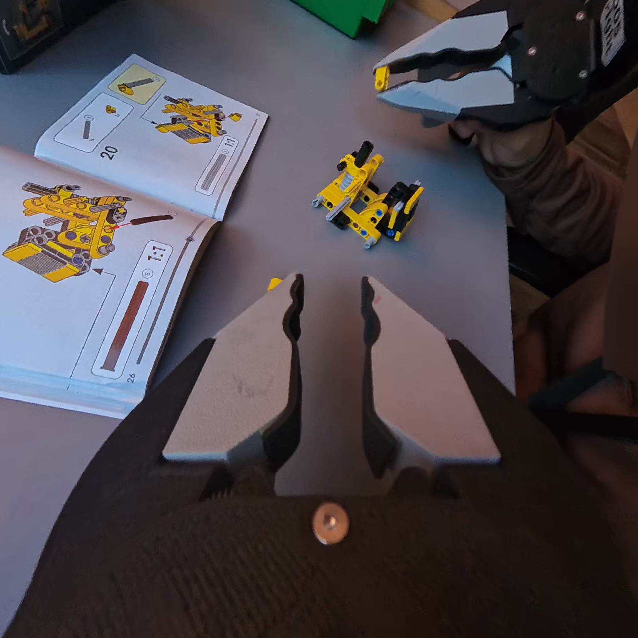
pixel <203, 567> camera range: 1.9 inches
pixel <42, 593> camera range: 2.0 inches
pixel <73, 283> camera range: 5.4 inches
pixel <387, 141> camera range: 11.4 inches
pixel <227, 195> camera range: 7.7 inches
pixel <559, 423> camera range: 8.6 inches
